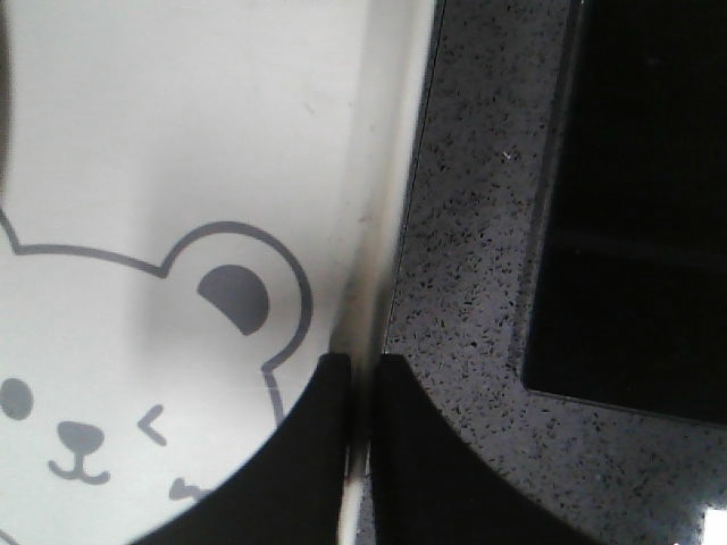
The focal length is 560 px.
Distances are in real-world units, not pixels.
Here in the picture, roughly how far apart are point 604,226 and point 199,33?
178 millimetres

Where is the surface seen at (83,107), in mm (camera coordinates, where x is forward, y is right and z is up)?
(129, -64, 33)

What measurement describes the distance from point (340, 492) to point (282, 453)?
13 millimetres

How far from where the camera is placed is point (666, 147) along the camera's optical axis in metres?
0.233

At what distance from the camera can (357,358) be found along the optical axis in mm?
124

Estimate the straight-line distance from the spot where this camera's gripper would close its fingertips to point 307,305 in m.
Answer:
0.024

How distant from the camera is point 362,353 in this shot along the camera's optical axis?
4.70 inches

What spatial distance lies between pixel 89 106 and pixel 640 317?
0.696 ft

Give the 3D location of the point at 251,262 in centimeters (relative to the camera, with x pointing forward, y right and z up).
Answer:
(12.9, -2.6, -0.2)

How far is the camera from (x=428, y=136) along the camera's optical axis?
0.801 feet

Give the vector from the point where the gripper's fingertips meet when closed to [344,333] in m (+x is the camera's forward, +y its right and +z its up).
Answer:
(0.008, -0.004, 0.012)

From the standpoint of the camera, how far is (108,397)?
0.136 m

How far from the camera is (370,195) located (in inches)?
4.98

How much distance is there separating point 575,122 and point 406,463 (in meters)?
0.201

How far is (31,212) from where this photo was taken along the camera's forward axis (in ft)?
0.435

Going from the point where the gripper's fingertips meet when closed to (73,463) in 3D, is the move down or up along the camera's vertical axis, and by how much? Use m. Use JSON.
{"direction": "down", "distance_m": 0.022}

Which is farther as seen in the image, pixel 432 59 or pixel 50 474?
pixel 432 59

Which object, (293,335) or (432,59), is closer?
(293,335)

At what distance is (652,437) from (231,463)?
18.6 centimetres

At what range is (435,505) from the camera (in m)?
0.066

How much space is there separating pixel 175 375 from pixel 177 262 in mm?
27

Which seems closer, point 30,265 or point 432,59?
point 30,265

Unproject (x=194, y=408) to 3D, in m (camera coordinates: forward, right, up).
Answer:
(0.134, -0.040, -0.037)

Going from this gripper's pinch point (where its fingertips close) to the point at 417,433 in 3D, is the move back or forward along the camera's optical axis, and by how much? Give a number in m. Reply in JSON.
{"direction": "back", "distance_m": 0.035}

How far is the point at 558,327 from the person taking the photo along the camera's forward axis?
0.236m
